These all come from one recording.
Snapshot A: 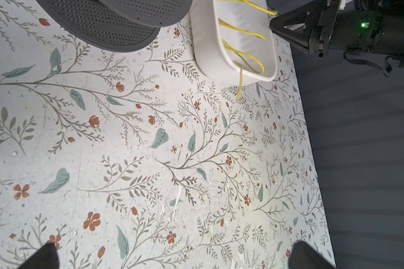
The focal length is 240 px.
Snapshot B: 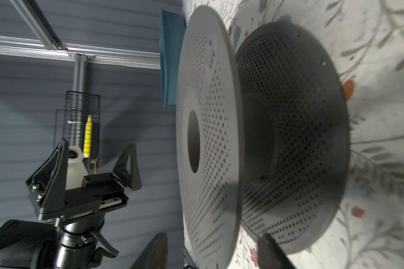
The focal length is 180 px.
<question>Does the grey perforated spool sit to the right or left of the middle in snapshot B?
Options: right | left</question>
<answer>right</answer>
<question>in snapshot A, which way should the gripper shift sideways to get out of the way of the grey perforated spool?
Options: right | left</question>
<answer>right</answer>
